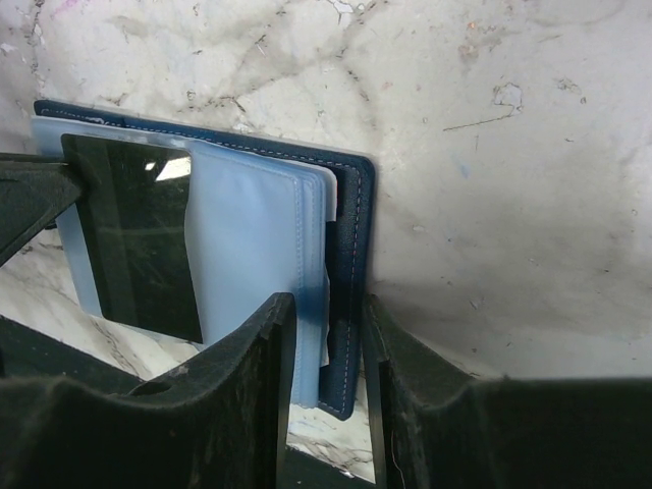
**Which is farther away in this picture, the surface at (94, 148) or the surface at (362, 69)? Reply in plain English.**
In this photo, of the surface at (94, 148) and the surface at (362, 69), the more distant one is the surface at (94, 148).

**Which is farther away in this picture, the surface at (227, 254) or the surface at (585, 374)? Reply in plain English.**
In this photo, of the surface at (227, 254) and the surface at (585, 374), the more distant one is the surface at (227, 254).

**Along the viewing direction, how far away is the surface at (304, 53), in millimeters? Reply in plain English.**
The camera is separated from the surface at (304, 53) by 125 mm.

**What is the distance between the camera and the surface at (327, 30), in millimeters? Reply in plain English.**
Judging by eye, the surface at (327, 30) is 119 mm from the camera.

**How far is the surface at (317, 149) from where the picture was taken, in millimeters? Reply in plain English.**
The estimated depth of the surface at (317, 149) from the camera is 135 mm.

